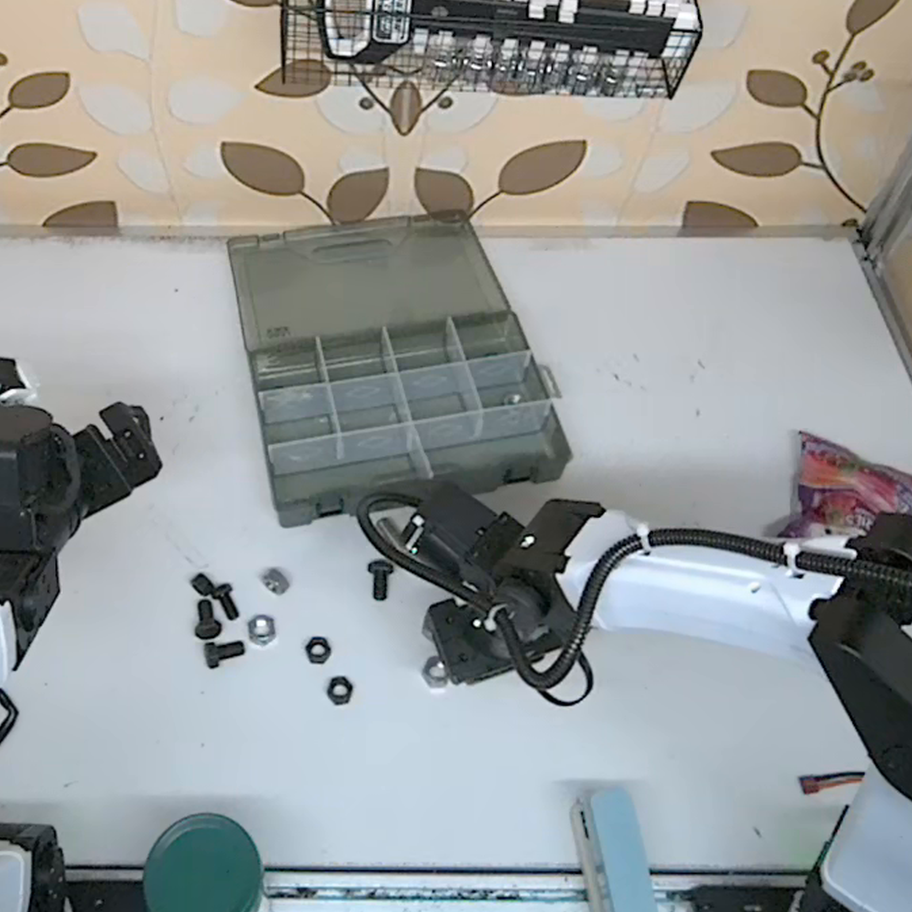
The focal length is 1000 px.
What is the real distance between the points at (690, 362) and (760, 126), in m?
0.29
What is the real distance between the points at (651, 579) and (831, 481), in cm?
47.1
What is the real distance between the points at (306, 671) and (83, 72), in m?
0.67
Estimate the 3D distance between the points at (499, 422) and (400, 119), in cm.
36.8
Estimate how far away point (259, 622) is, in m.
0.91
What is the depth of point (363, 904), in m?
0.78
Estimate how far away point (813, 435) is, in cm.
102.3
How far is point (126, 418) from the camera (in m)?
0.80
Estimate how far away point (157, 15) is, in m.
1.03
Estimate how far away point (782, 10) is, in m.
1.02
